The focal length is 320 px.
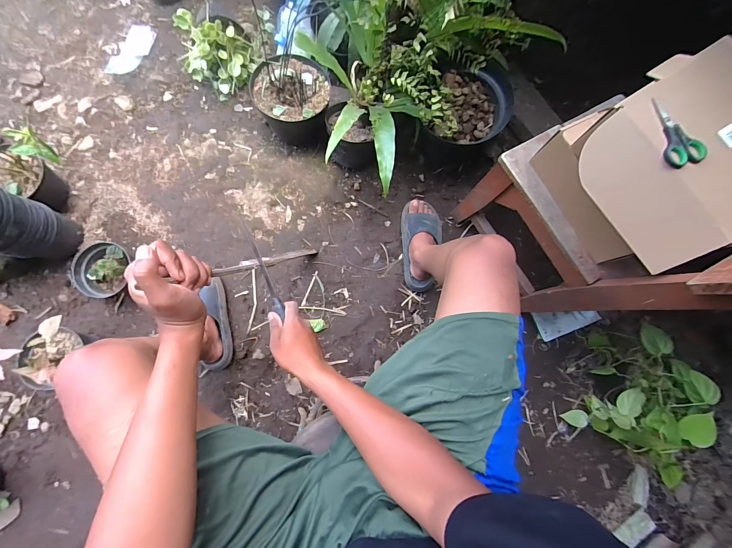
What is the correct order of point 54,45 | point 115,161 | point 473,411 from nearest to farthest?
point 473,411 < point 115,161 < point 54,45

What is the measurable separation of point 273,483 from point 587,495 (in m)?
0.98

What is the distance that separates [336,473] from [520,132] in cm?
112.8

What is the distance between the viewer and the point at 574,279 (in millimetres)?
700

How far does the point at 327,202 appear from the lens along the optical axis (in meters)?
1.02

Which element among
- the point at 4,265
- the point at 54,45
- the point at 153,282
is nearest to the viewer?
the point at 153,282

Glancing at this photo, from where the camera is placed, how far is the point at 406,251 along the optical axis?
0.98m

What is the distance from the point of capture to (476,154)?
1.07m

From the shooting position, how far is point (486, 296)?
0.46m

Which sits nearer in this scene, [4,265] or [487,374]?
[487,374]

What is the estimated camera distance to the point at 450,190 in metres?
1.07

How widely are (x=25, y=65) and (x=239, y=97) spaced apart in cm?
75.3

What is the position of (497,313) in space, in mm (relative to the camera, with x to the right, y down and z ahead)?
(185, 56, 447)

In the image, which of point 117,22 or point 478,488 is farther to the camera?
point 117,22

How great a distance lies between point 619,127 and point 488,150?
524mm

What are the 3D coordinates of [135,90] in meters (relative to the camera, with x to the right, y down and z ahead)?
(-0.762, -0.609, 1.049)

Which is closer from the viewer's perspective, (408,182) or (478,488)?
(478,488)

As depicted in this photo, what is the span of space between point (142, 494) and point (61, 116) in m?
1.29

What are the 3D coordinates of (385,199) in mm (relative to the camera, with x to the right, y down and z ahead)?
(64, -246, 1044)

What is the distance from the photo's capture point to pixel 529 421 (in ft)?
3.11

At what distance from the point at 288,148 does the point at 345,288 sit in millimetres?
501

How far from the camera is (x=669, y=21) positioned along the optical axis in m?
0.98

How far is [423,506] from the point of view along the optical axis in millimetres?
348
